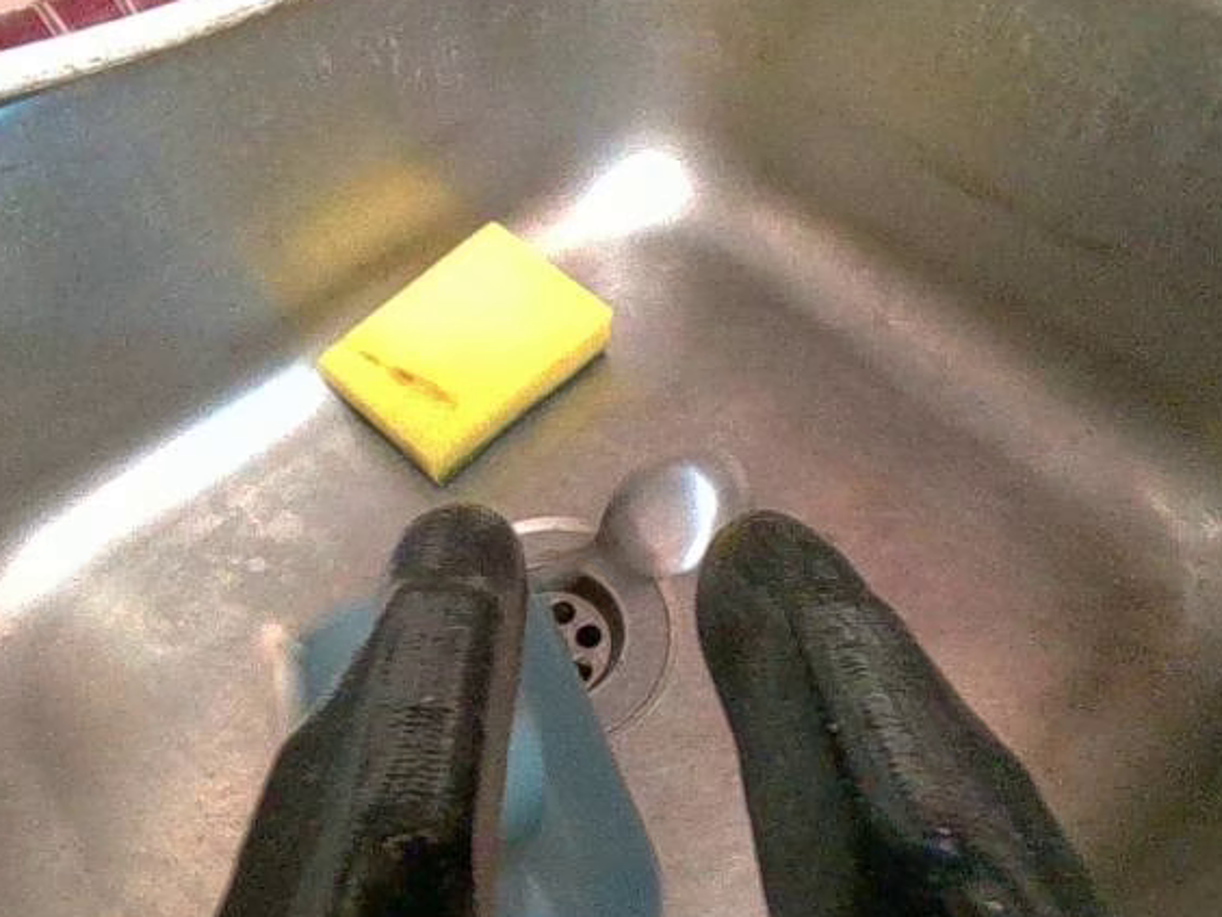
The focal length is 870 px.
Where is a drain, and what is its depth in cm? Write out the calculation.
Pixel: (607, 608)
Edges: (559, 519), (653, 697)
Size in pixels = sqrt((653 - 559)**2 + (697 - 519)**2) = 201 px
True size ~ 7.2 cm
Depth = focal length * true size / size in pixels = 870 * 7.2 / 201 = 31.2 cm
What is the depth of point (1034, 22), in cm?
25.5
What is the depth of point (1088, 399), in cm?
30.4
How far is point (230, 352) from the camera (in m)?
0.312
